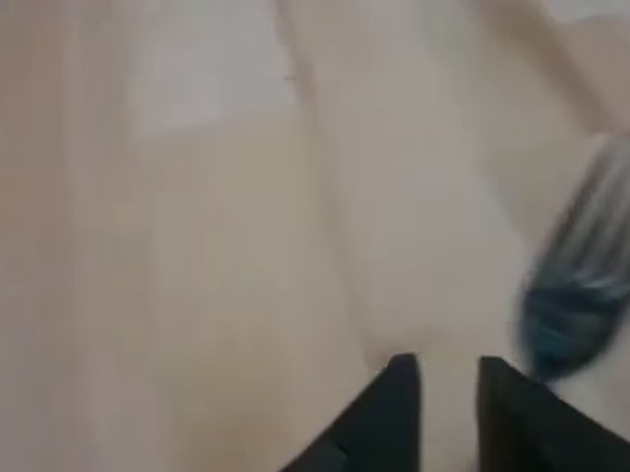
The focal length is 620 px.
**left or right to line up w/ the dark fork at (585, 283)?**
right

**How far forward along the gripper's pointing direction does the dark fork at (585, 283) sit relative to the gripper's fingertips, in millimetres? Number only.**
38

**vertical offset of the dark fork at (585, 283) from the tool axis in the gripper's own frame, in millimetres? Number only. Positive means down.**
-4

